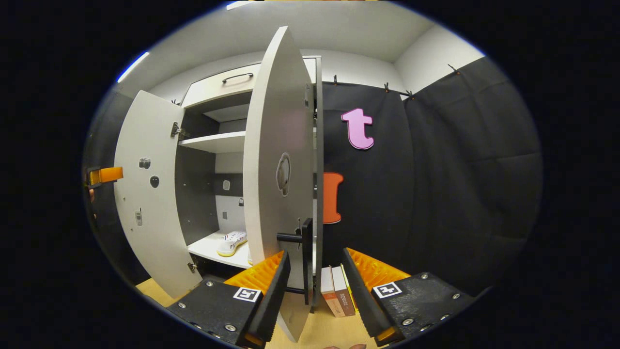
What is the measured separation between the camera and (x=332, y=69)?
1.235 meters

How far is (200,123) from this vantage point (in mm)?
510

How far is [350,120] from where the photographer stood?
825 mm

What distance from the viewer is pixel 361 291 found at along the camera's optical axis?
6.5 centimetres

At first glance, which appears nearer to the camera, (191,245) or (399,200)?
(191,245)

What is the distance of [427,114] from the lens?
0.694 m

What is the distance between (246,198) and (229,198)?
64.7 cm

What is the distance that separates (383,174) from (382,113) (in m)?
0.453

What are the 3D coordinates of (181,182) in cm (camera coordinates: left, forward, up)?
(49.8, 43.5, -1.8)

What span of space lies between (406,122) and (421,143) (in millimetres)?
182

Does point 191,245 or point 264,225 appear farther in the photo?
point 191,245

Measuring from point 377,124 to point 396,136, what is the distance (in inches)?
5.88

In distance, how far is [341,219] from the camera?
0.815 metres

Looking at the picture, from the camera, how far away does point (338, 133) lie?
83.2cm

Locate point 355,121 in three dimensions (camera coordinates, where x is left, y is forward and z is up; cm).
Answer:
(-26.0, 82.5, 37.9)

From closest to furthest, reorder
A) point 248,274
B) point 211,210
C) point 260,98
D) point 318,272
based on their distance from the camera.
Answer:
point 248,274 → point 260,98 → point 318,272 → point 211,210

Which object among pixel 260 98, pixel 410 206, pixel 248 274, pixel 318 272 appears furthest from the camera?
pixel 410 206

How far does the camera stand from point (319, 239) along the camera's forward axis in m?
0.358

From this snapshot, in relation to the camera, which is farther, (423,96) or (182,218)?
(423,96)

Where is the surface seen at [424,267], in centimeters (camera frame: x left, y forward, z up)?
(-70.9, 60.3, -63.1)

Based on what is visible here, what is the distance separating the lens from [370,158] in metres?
0.824

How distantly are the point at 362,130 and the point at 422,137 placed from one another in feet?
1.377

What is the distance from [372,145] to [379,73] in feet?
4.330
